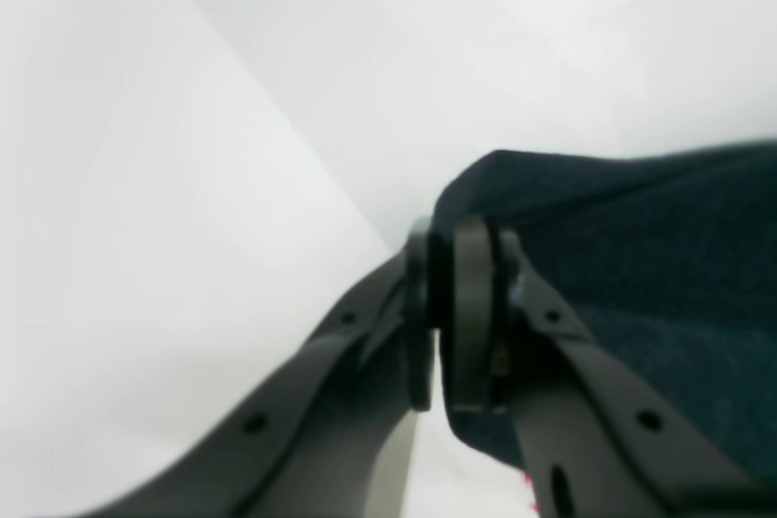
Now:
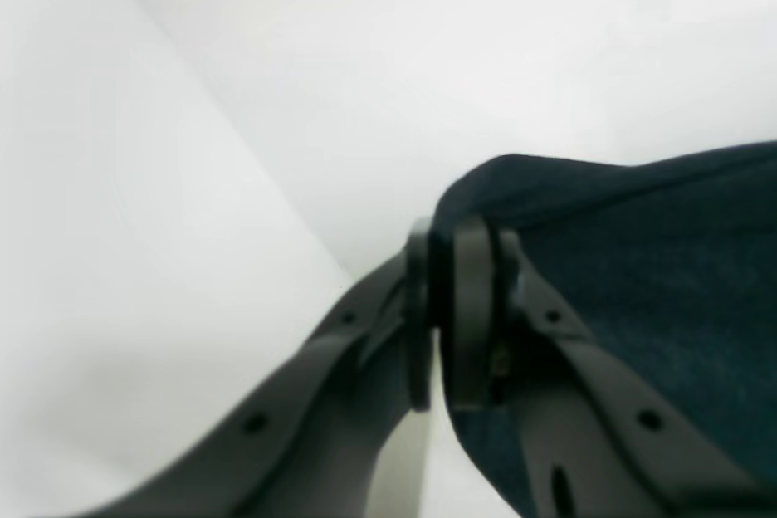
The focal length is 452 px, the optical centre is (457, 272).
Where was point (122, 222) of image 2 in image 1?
[115, 119]
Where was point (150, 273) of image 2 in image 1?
[143, 172]
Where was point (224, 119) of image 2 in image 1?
[220, 32]
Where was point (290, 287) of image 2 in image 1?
[287, 204]
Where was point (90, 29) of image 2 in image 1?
out of view
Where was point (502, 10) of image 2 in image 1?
out of view
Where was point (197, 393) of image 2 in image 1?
[190, 292]
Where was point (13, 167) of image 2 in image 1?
[6, 54]
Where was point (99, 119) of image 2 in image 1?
[91, 17]
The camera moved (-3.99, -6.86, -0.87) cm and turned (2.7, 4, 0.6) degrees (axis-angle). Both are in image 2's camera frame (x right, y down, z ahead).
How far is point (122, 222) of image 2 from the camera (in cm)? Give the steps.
Same point in image 1: (115, 119)
Lens distortion: small
Without the rotation = (115, 119) rotated by (-2.7, -4, -0.6) degrees = (67, 138)
Shift in y = 138 - 222 = -84 px
Pixels from centre = 138 - 272 = -134 px
Depth = (focal length × move down - pixels from centre × move ahead) / shift = (452 × (-6.86) - (-134) × (-0.87)) / (-84) = (-3100.72 - 116.58) / (-84) = -3217.3 / (-84) = 38.3 cm
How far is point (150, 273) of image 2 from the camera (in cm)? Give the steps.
Same point in image 1: (143, 172)
Lens distortion: small
Without the rotation = (143, 172) rotated by (-2.7, -4, -0.6) degrees = (96, 193)
Shift in y = 193 - 273 = -80 px
Pixels from centre = 193 - 272 = -79 px
Depth = (focal length × move down - pixels from centre × move ahead) / shift = (452 × (-6.86) - (-79) × (-0.87)) / (-80) = (-3100.72 - 68.73) / (-80) = -3169.45 / (-80) = 39.6 cm
